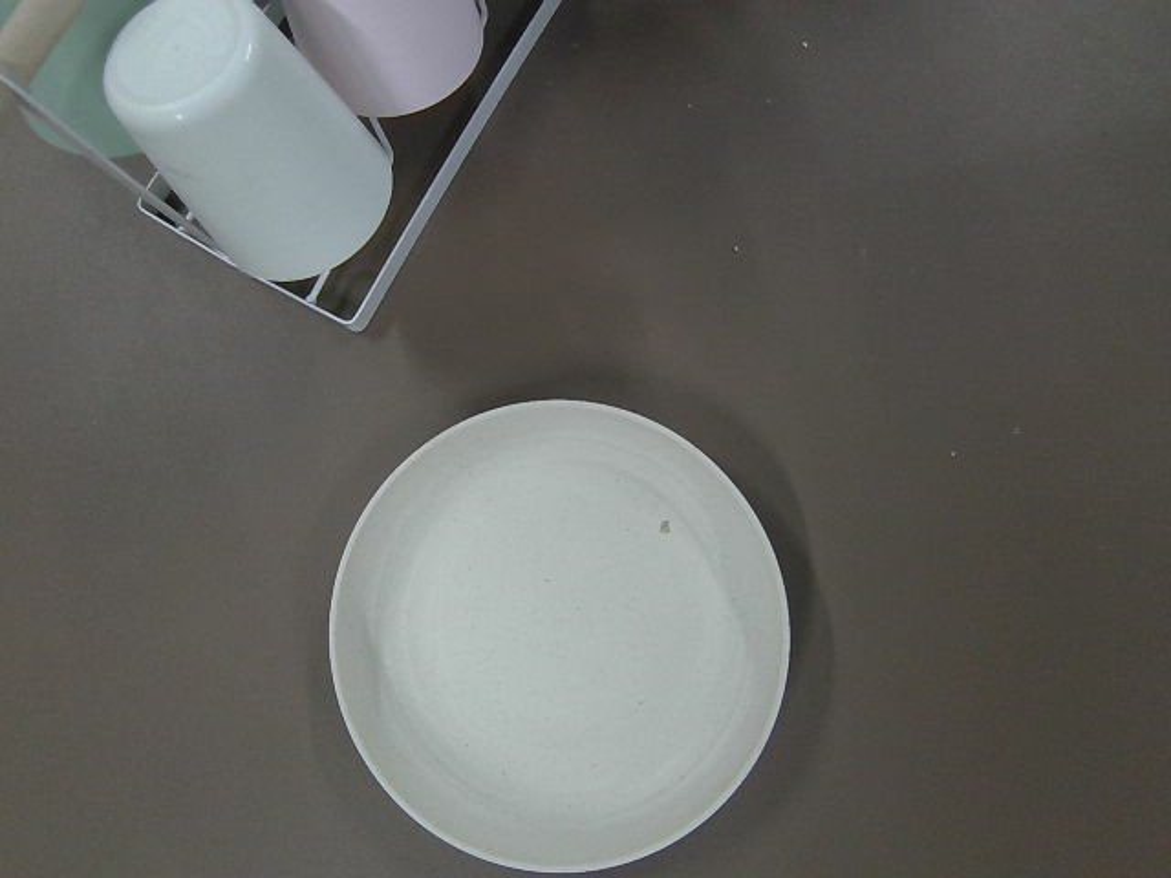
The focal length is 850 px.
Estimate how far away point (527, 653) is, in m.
0.387
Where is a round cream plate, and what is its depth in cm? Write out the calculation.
Pixel: (562, 631)
Opposite edges: (330, 636), (789, 636)
Apparent size = 789 - 330 = 459 px
Actual size ≈ 19.7 cm
Distance = focal length * actual size / apparent size = 850 * 19.7 / 459 = 36.5 cm
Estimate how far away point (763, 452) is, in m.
0.394
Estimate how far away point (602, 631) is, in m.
0.386
